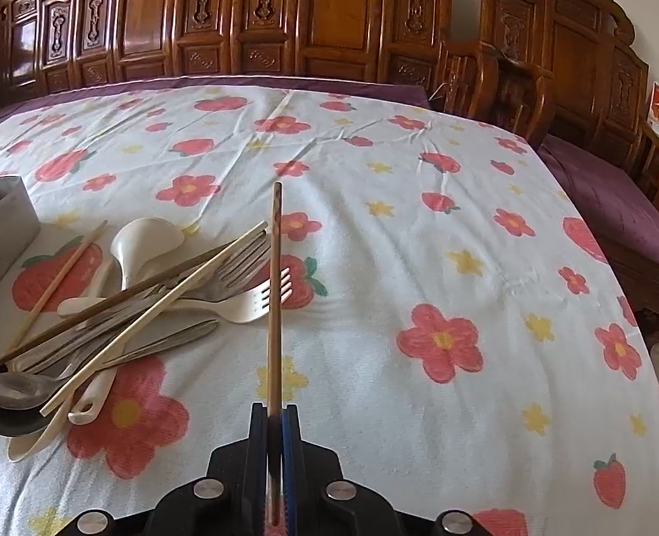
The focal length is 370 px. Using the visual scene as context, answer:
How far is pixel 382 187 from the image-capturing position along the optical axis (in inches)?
13.46

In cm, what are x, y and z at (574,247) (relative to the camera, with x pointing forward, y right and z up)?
(32.4, 25.5, 3.1)

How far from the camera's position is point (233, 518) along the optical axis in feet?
0.198

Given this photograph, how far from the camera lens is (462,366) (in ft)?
0.663

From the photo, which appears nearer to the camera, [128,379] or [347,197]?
[128,379]

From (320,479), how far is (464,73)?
879mm

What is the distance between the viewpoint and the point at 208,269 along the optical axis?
220 mm

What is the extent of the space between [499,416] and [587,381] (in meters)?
0.088

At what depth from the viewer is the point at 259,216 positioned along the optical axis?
28.7cm

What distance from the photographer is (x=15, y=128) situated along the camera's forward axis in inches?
20.13

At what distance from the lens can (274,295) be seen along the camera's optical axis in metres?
0.162

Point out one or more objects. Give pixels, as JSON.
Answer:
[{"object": "dark brown wooden chopstick", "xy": [274, 280]}]

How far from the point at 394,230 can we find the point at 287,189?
0.332 feet

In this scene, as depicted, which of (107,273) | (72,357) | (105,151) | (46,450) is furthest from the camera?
(105,151)

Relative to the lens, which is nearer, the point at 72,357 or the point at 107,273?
the point at 72,357

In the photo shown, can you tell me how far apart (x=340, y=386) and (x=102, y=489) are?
0.131m

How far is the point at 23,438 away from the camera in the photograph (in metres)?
0.116

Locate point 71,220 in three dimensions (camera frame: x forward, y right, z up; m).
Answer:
(0.273, -0.225, 0.052)
